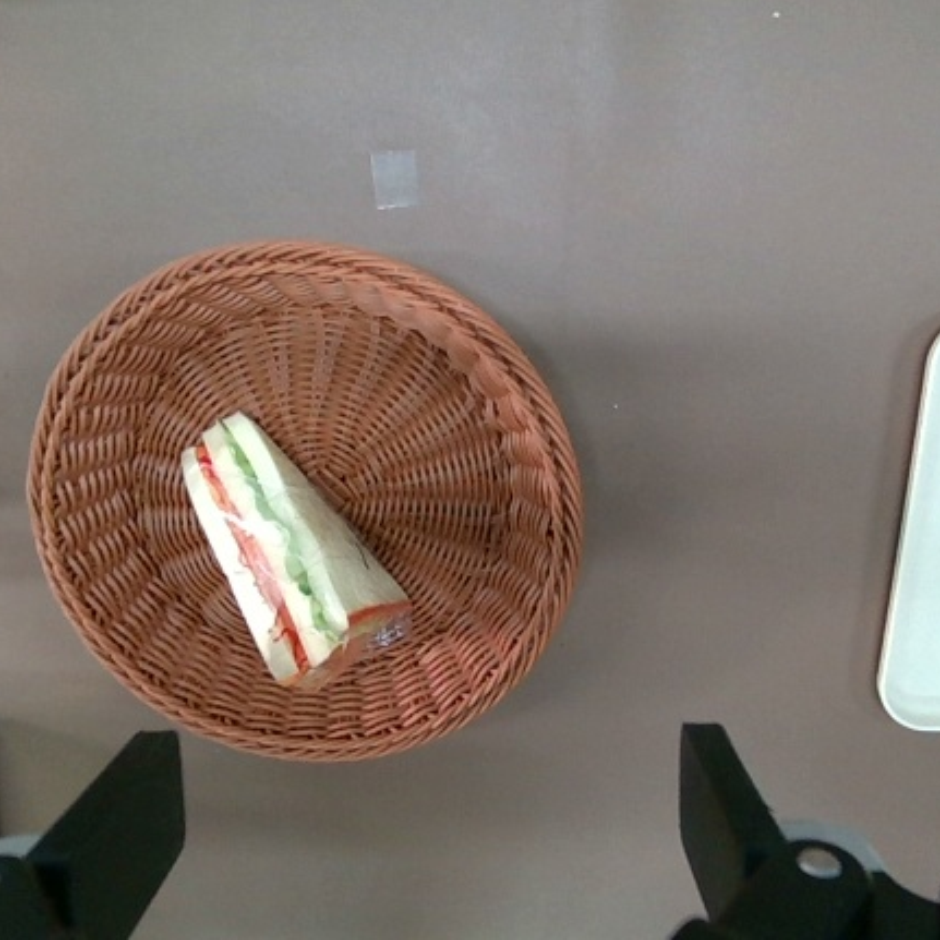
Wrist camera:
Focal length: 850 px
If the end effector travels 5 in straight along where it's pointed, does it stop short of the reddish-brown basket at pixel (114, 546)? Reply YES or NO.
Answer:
YES.
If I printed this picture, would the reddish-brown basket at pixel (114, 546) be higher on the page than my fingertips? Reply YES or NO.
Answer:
YES.
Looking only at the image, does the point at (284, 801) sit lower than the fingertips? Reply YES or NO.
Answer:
YES.
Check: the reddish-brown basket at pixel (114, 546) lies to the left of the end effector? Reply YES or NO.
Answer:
YES.
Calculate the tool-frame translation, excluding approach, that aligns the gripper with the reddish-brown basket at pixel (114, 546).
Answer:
8.0 in to the left and 2.7 in down.
